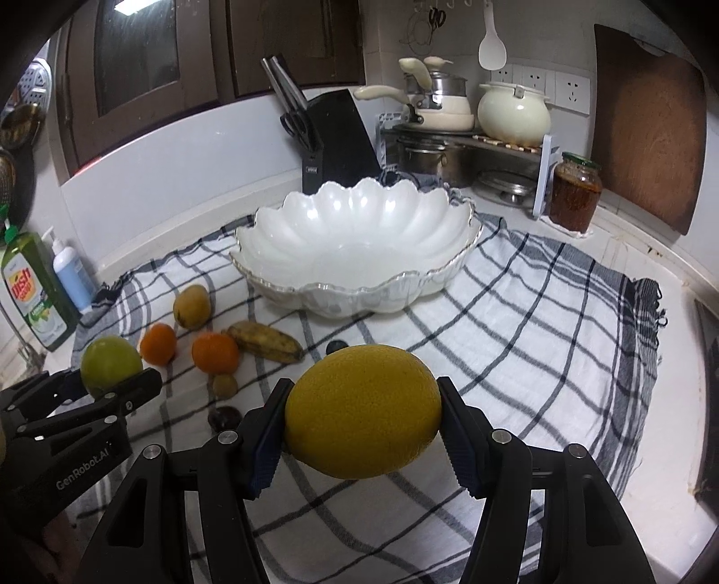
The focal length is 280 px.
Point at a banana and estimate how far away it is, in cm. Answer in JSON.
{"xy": [258, 339], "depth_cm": 23.2}
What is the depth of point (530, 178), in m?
0.517
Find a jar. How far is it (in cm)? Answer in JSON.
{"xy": [578, 183], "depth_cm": 34.2}
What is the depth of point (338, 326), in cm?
27.1
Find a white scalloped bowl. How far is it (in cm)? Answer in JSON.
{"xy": [340, 252], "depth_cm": 36.8}
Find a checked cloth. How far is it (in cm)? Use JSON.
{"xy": [543, 337], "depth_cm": 23.6}
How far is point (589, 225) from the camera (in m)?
0.434
